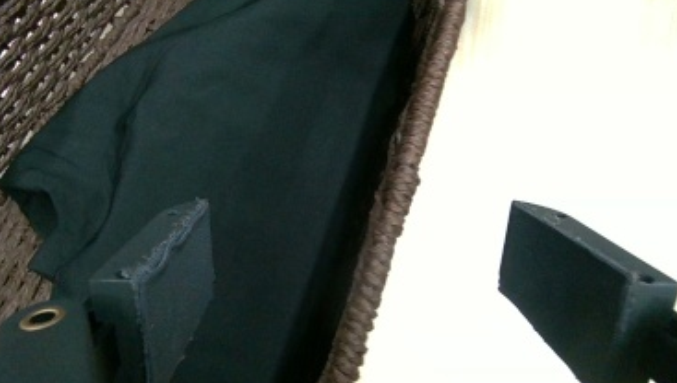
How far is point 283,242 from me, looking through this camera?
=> 21.5 centimetres
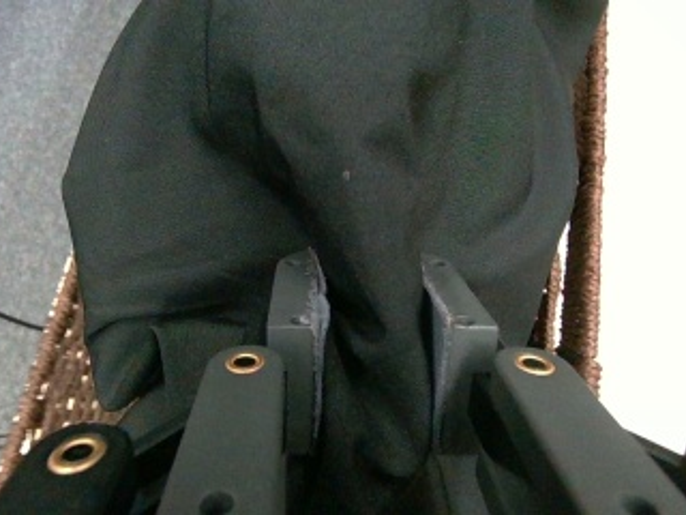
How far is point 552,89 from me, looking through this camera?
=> 13.2 centimetres
